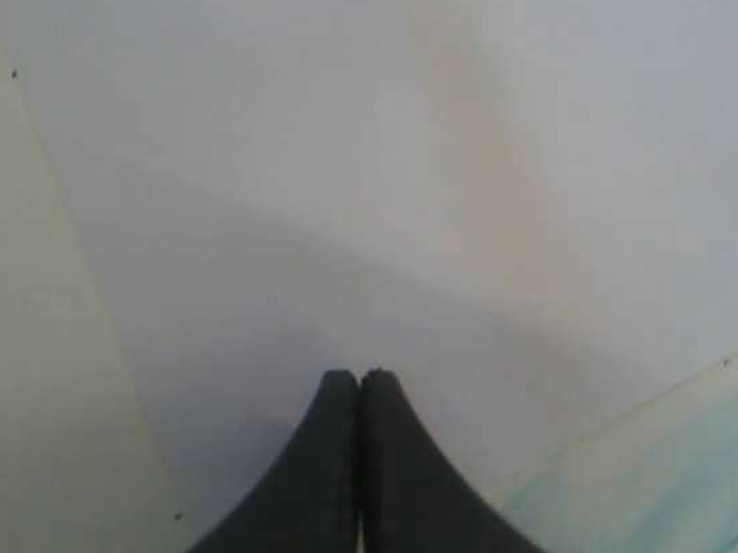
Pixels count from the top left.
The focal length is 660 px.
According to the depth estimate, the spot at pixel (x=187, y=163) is 0.14 m from the camera.
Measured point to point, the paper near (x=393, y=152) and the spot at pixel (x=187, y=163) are 0.05 m apart.
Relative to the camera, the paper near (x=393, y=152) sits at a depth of 0.15 m.
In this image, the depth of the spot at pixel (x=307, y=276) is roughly 0.14 m.
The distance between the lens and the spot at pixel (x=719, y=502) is 0.15 m.
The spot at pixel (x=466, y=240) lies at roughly 0.15 m from the camera.
